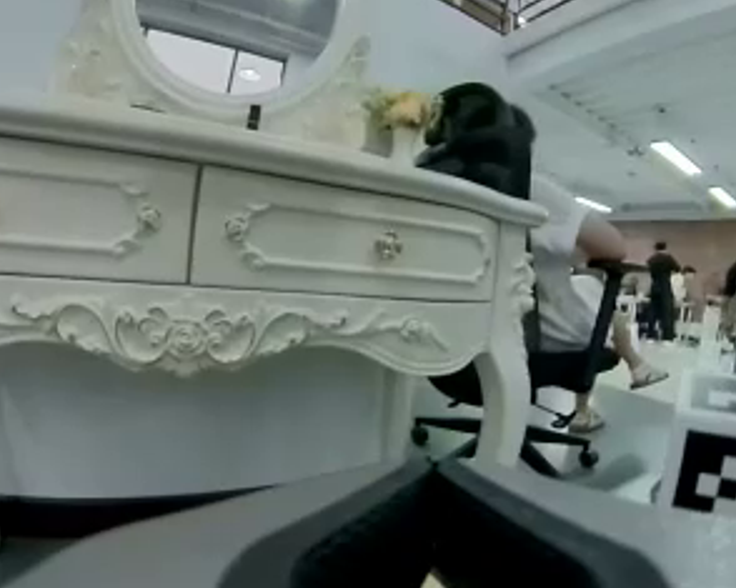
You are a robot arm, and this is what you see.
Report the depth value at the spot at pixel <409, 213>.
About 44.8 cm
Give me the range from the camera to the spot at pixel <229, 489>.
About 84.3 cm
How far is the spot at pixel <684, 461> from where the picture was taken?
About 11.3 cm
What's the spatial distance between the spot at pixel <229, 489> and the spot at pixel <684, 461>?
About 94.7 cm
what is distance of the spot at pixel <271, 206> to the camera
About 39.7 cm
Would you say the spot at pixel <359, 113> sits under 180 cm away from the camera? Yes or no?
Yes
